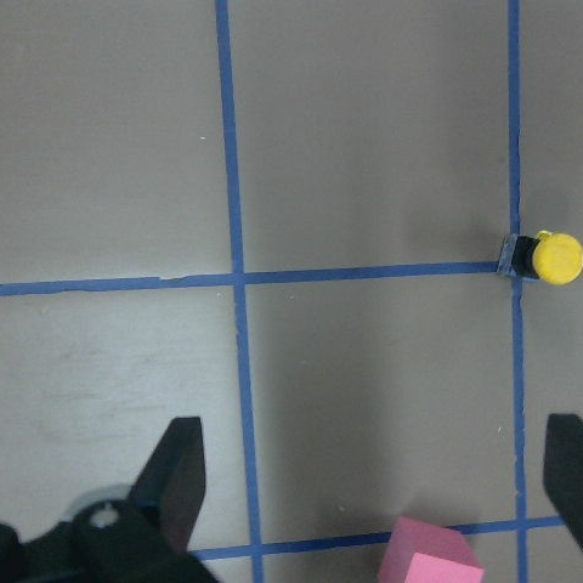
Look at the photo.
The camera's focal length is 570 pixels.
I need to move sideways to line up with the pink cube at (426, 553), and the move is 58 millimetres right.
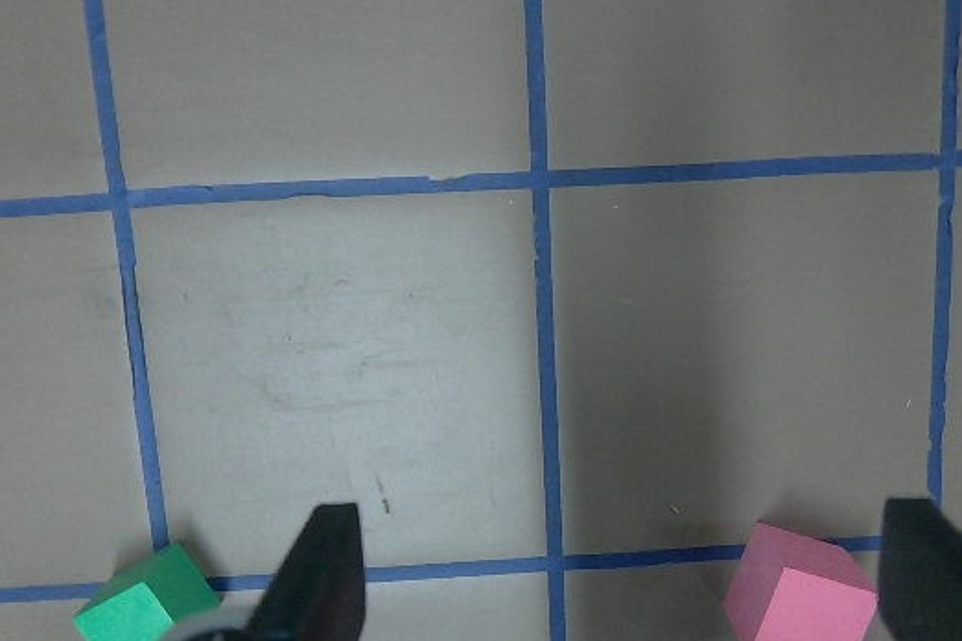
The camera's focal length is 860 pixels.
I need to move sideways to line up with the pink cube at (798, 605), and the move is 119 millimetres right.
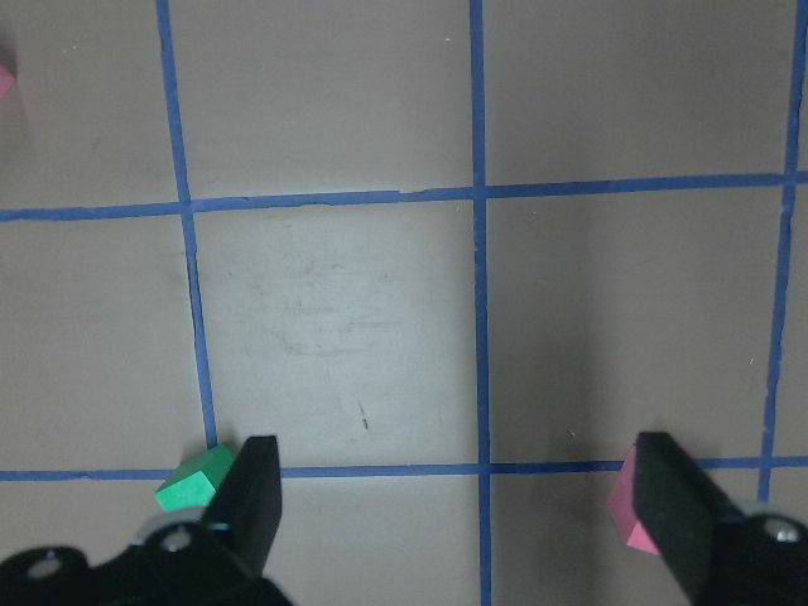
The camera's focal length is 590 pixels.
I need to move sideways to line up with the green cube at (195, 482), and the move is 200 millimetres left.
